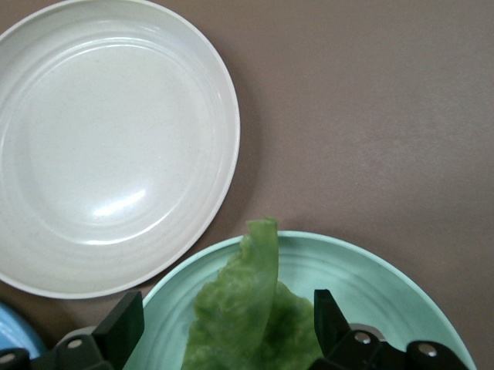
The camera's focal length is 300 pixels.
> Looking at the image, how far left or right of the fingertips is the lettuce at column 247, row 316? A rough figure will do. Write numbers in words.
Right ten millimetres.
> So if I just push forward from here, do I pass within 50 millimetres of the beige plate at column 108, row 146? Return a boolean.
False
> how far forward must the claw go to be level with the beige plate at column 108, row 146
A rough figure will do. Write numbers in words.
Fifty-five millimetres.
